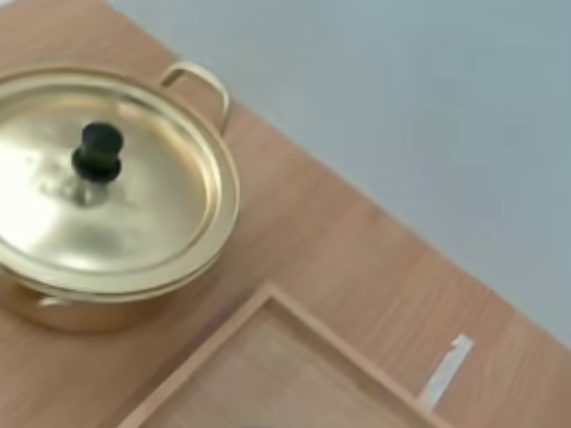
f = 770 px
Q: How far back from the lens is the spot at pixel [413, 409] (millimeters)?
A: Roughly 470 mm.
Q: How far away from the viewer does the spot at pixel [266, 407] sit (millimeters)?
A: Roughly 456 mm.
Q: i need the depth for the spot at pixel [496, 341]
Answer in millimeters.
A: Roughly 558 mm.
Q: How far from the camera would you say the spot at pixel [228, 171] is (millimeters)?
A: Roughly 477 mm.
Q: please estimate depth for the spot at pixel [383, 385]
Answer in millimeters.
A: Roughly 475 mm.
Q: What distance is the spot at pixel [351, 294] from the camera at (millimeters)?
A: Roughly 544 mm.
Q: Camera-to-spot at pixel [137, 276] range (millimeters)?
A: Roughly 409 mm.
